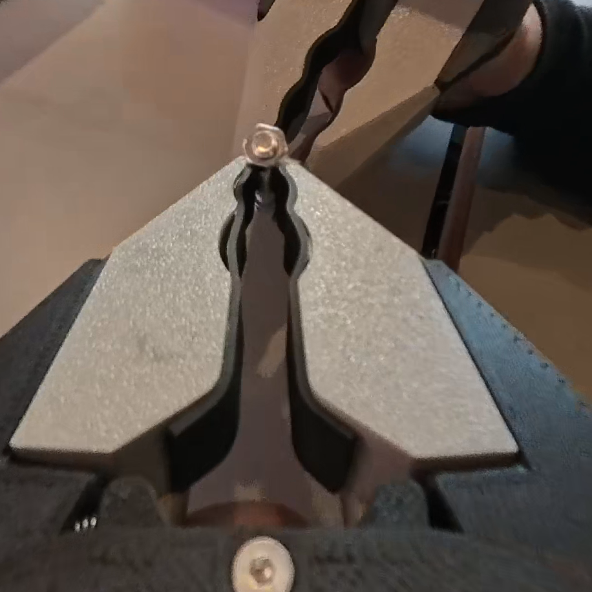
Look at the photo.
Operator: Of the surface at (283, 290) and the surface at (455, 409), which one is farther from the camera?
Robot: the surface at (283, 290)
Operator: Which has the lower depth value, the surface at (515, 83) or the surface at (276, 164)?
Robot: the surface at (276, 164)
Operator: farther from camera: the surface at (124, 55) or the surface at (436, 337)?
Robot: the surface at (124, 55)
Operator: Compute the depth of the surface at (123, 128) in camera coordinates.
Robot: about 0.244 m
